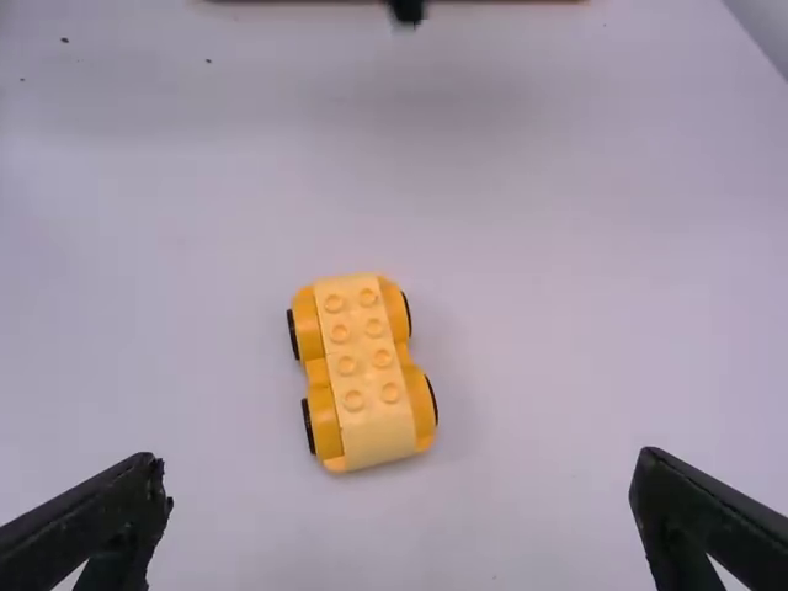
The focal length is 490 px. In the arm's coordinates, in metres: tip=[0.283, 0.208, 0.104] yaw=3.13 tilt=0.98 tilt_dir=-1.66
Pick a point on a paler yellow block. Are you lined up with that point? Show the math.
Paler yellow block: pixel (371, 409)
Where the gripper would land if lowered straight down: (365, 535)
Gap right in the image ≈ -0.002 m
Gap up in the image ≈ 0.046 m
Image right, in the arm's axes = (cos(yaw), sin(yaw)) = (cos(3.13), sin(3.13)) = (-1.000, 0.012)
Image up, in the arm's axes = (-sin(yaw), cos(yaw)) = (-0.012, -1.000)
Move = gap right * image right + gap up * image up = -0.002 * (-1.000, 0.012) + 0.046 * (-0.012, -1.000) = (0.001, -0.046) m
New position = tip + move = (0.283, 0.208) + (0.001, -0.046) = (0.284, 0.162) m
Length of the move = sqrt(0.001^2 + (-0.046)^2) = 0.046 m
Lined up (within 0.02 m)? 0.046 >= 0.02, so no
